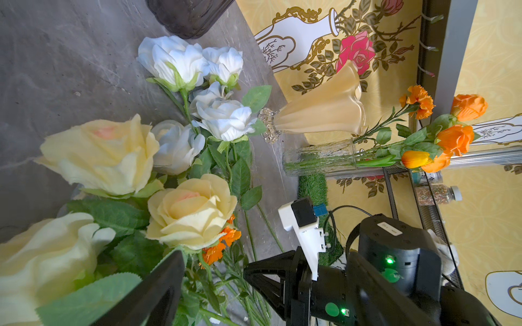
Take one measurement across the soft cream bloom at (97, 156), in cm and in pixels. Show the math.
Physical size ≈ 4.7 cm
Opposite edges: (92, 121), (102, 189)
Size in pixels = √((102 − 92)² + (189 − 121)²) = 69 px
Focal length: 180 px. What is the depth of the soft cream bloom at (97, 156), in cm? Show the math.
Depth = focal length × physical size ÷ size in pixels = 180 × 4.7 ÷ 69 = 12.3 cm
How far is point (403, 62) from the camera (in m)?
0.524
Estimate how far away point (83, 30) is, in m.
0.189
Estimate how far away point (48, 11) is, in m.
0.169
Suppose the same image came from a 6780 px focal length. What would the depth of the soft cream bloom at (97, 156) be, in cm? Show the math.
Depth = focal length × physical size ÷ size in pixels = 6780 × 4.7 ÷ 69 = 461.8 cm
